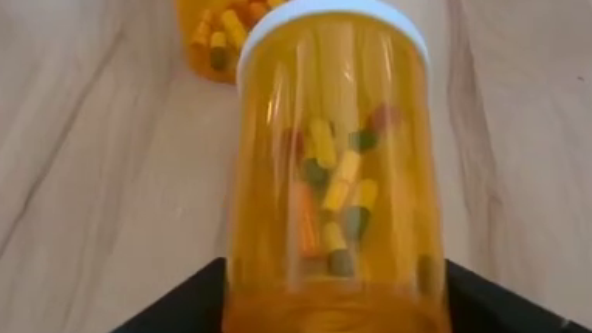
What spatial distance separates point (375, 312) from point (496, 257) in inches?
2.08

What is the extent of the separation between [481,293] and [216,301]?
0.148 ft

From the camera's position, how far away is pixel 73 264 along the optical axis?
114 millimetres

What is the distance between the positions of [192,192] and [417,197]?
0.203 feet

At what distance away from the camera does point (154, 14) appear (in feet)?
0.586

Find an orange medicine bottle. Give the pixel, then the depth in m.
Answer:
(335, 174), 0.087 m

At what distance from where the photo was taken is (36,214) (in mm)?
122

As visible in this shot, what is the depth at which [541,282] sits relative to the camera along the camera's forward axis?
115mm

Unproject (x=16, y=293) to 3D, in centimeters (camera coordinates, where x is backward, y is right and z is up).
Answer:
(-10.9, -6.3, -2.8)

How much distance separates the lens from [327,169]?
3.44 inches

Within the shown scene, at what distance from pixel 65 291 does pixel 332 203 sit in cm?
6.7

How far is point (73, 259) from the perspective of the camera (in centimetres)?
11.5

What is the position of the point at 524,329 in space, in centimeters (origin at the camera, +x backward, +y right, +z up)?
(-7.2, 3.3, -2.3)

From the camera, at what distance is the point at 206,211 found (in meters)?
0.125

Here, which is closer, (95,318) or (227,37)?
(95,318)

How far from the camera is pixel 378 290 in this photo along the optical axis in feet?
0.251

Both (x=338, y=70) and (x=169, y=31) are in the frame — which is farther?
(x=169, y=31)

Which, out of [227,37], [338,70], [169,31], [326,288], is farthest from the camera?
[169,31]
